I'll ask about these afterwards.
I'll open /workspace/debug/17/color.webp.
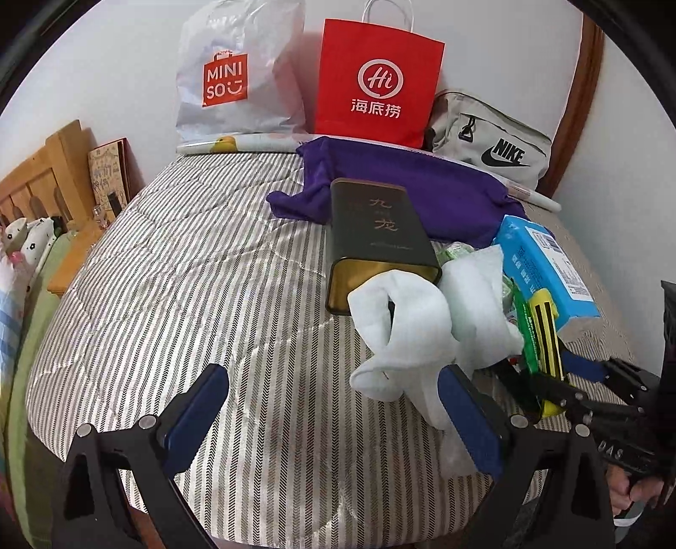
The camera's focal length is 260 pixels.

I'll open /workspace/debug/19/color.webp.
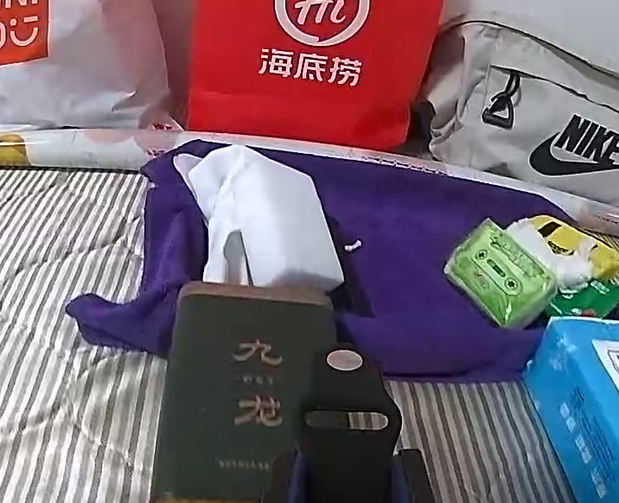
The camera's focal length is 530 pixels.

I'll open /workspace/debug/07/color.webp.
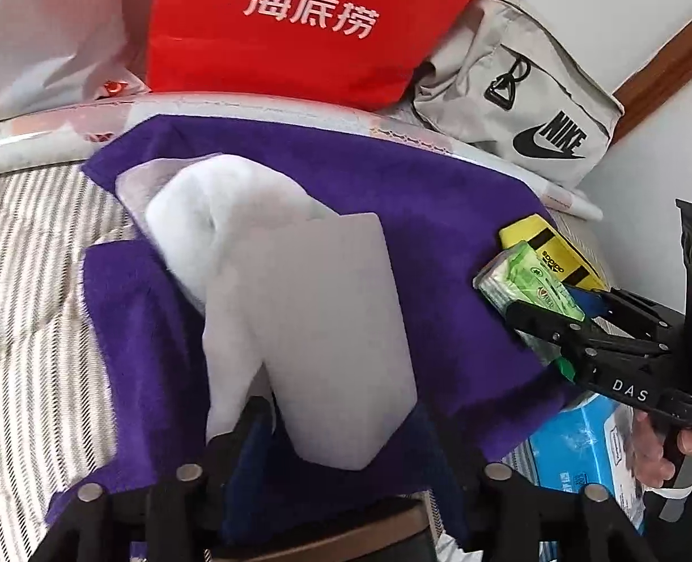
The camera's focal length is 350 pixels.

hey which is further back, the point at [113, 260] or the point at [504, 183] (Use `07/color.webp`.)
the point at [504, 183]

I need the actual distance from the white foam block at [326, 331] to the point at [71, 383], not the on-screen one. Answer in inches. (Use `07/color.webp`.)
5.0 in

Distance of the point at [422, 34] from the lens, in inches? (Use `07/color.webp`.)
9.1 in

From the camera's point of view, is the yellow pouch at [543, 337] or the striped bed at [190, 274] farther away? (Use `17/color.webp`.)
the striped bed

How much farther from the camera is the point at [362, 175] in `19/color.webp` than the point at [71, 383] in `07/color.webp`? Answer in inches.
13.5 in

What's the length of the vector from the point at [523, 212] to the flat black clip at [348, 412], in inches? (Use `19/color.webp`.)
16.2 in

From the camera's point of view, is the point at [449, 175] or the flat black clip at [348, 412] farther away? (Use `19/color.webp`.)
the point at [449, 175]

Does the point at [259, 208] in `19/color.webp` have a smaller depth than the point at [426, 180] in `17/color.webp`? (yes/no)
yes

